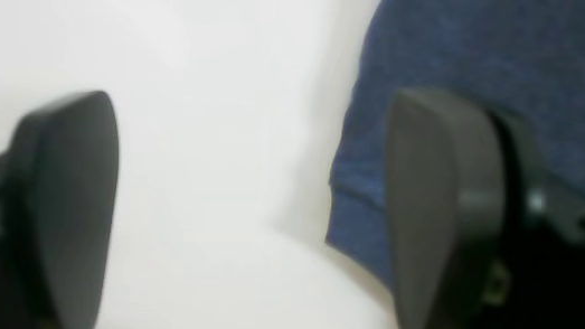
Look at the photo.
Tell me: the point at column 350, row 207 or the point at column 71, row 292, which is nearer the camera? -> The point at column 71, row 292
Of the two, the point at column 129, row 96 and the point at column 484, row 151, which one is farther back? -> The point at column 129, row 96
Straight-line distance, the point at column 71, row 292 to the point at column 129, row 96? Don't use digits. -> Twenty-one centimetres
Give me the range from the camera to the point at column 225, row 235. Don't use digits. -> Twenty-seven centimetres
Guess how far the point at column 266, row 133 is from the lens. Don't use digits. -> Twenty-six centimetres
